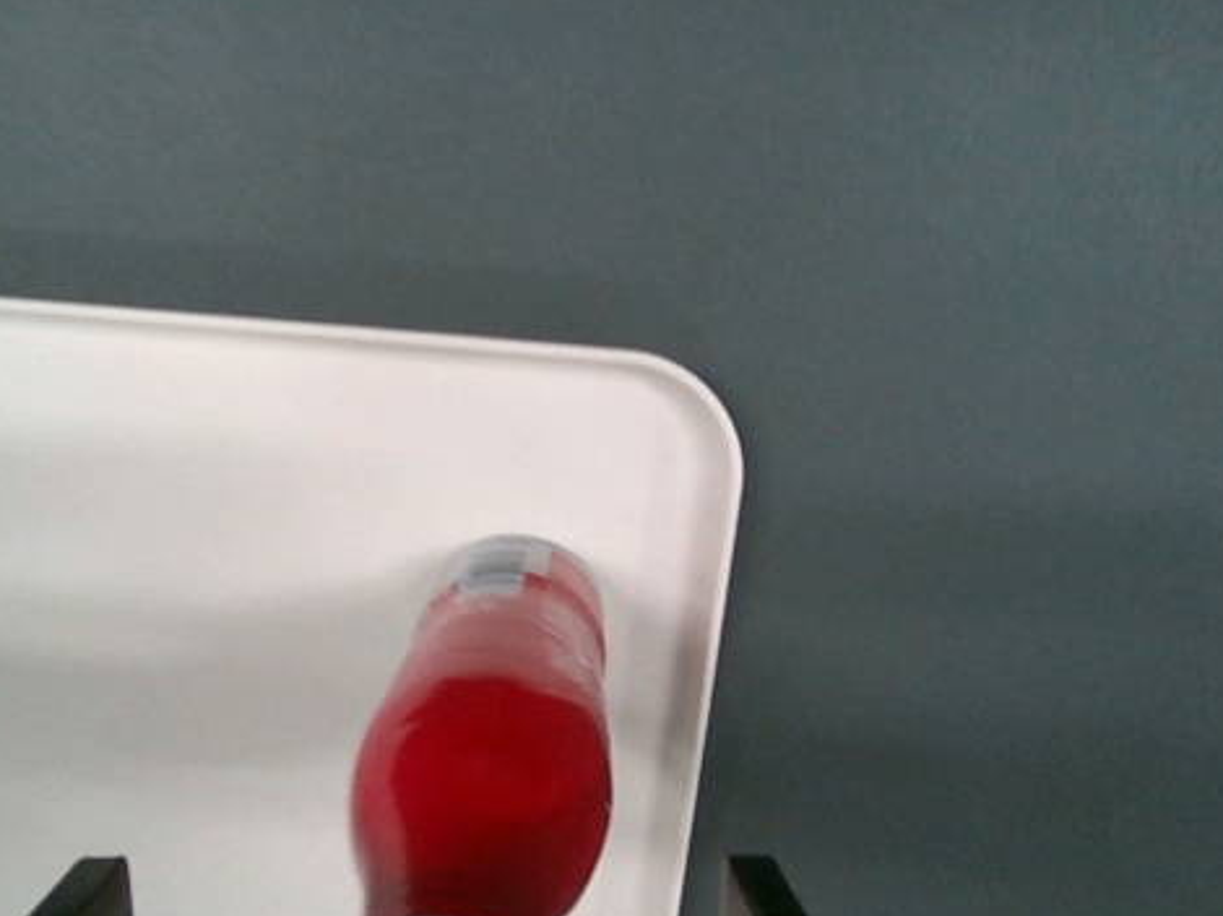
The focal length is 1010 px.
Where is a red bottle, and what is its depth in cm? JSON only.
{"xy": [482, 784], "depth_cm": 16.9}
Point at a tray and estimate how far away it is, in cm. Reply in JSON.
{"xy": [19, 589], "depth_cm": 31.7}
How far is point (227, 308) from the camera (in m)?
0.294
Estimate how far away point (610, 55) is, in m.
0.270
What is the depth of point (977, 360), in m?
0.282
